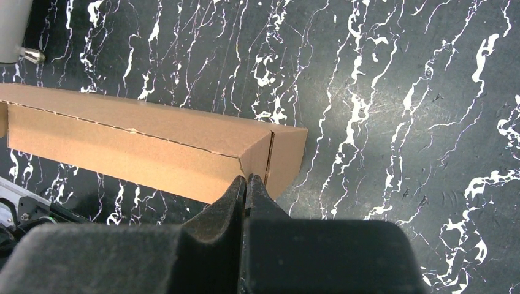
**Tell the distance of the fingers tips to the cardboard at (178, 150).**
7.1 cm

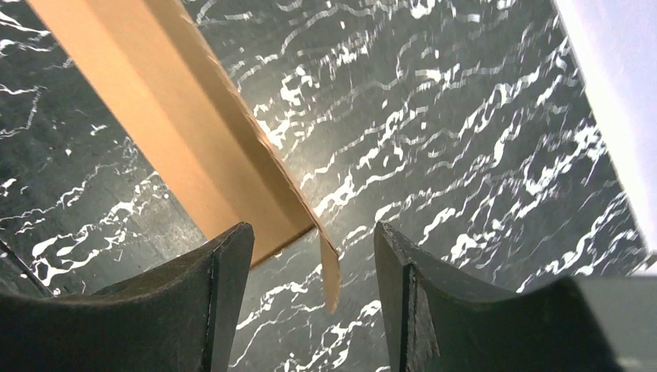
**Tell the distance of the fingers tips to the cardboard at (133, 43).**
13.3 cm

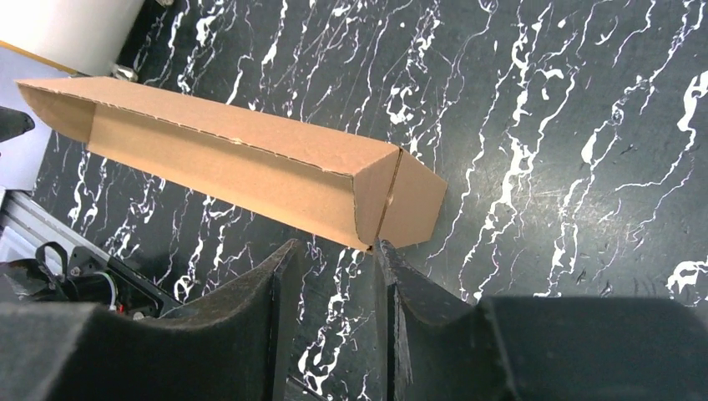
**Tell the distance of the fingers tips to the cardboard at (345, 166).**
3.9 cm

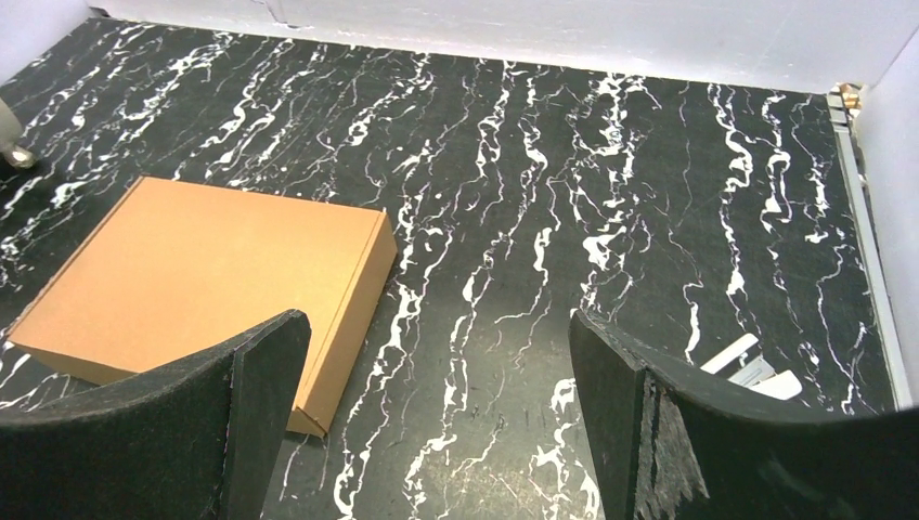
**Tell the distance of the fingers tips to the box at (205, 257).**
32.8 cm

